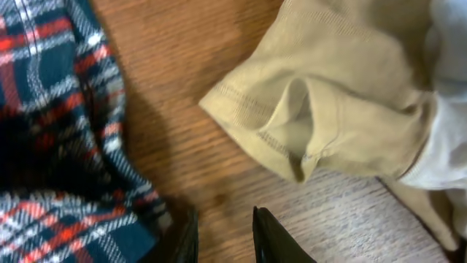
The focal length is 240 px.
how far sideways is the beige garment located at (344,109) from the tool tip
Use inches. right by 1.6 in
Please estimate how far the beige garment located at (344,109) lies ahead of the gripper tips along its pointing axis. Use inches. 0.4 in
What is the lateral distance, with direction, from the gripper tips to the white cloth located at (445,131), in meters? right by 0.086 m
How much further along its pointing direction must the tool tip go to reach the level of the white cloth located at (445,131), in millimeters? 15 mm
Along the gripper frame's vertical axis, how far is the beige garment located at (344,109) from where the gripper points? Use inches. up by 1.7 in
